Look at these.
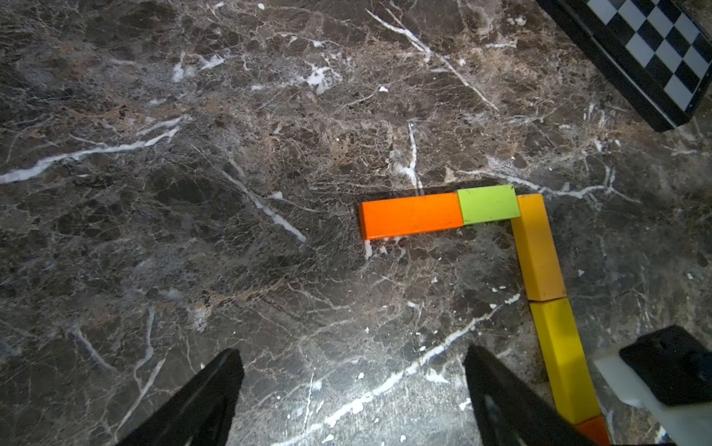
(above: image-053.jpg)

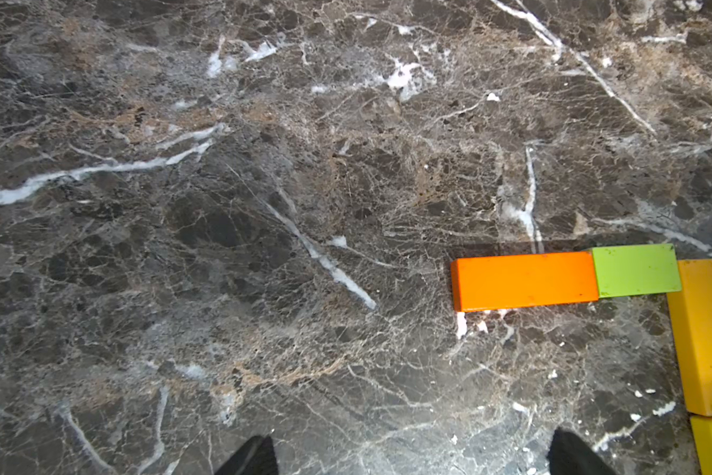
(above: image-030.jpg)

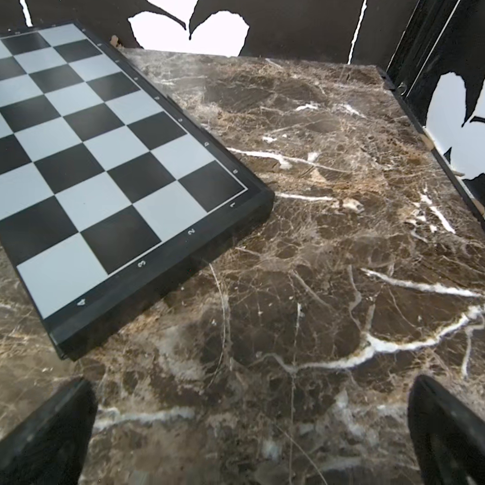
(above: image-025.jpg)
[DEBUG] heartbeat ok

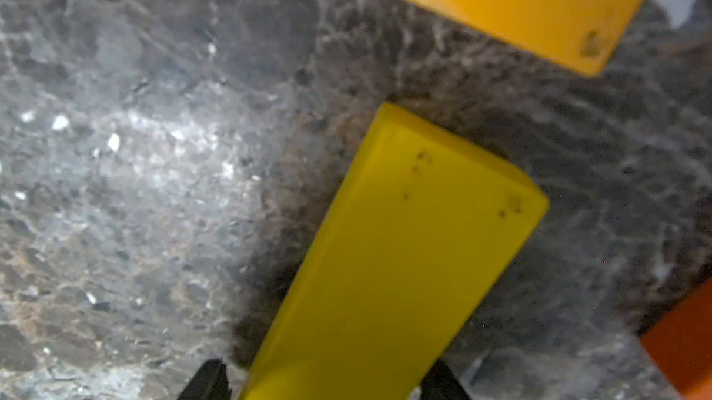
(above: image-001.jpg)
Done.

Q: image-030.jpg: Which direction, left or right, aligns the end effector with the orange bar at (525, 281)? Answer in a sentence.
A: The orange bar at (525, 281) is positioned to the gripper's right.
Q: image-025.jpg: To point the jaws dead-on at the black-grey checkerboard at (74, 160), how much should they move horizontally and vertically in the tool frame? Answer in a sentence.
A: In the plane perpendicular to the gripper's axis, the tool must move to align with the black-grey checkerboard at (74, 160) by 0.113 m left and 0.027 m up.
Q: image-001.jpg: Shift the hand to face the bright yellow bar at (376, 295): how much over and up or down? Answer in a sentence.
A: To center the bright yellow bar at (376, 295) on the tool axis, the gripper moves 0.010 m right and 0.033 m up.
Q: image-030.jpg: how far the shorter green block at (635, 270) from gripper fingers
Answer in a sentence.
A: The straight-line distance between the gripper tips and the shorter green block at (635, 270) is 0.200 m.
